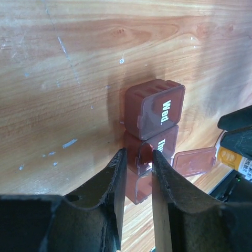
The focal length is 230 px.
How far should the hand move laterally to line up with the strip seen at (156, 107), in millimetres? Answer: Close to 10mm to the right.
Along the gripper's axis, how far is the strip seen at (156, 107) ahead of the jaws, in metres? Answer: Looks like 0.011m.
